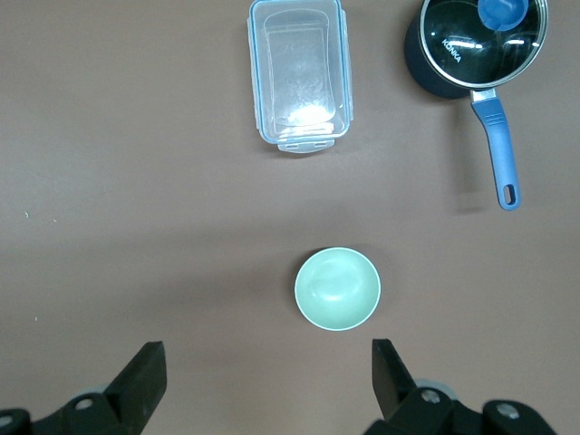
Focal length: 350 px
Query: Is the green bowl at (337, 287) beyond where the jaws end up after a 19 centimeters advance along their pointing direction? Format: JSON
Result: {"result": true}
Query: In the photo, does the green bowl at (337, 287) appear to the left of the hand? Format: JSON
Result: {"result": false}
